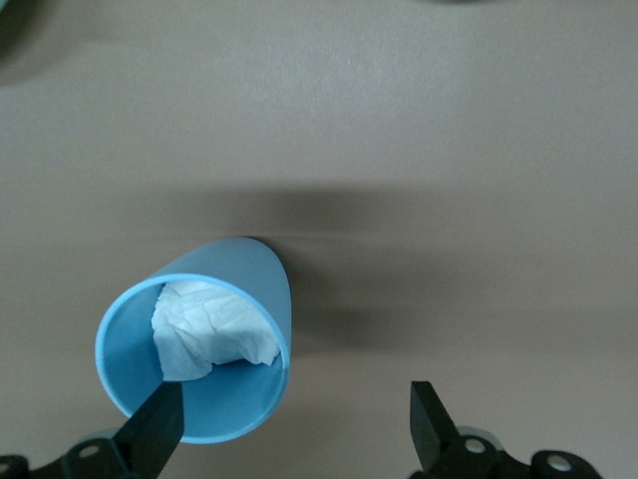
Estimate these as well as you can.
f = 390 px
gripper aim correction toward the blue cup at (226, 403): Left by 3.6 cm, down by 1.6 cm
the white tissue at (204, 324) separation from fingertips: 6.5 cm
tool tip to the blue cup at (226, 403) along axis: 1.9 cm
